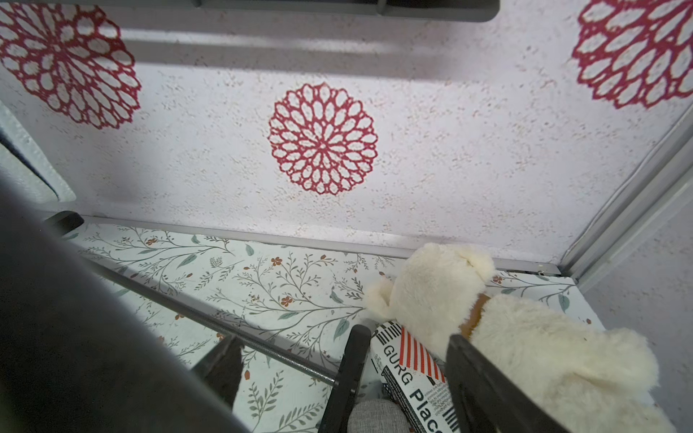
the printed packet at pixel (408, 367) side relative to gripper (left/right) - Right.
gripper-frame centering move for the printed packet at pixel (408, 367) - 7.1 cm right, then 17.7 cm down.
